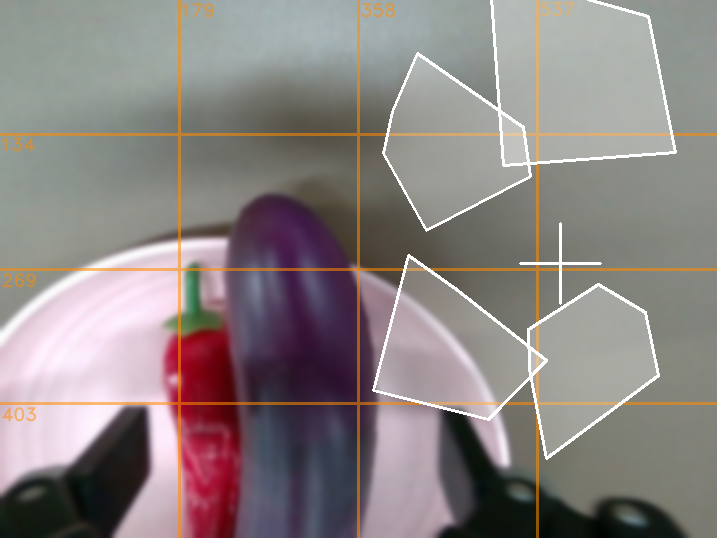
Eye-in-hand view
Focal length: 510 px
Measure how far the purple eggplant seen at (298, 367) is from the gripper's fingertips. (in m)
About 0.056 metres.
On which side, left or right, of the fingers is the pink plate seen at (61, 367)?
The pink plate seen at (61, 367)? left.
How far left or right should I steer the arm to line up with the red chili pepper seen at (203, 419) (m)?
Best guess: 0.028 metres to the left.
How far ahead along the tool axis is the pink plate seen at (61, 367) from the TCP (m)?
0.018 metres from the fingertips.
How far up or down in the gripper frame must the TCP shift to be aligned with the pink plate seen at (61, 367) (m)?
Go 0.011 metres up.
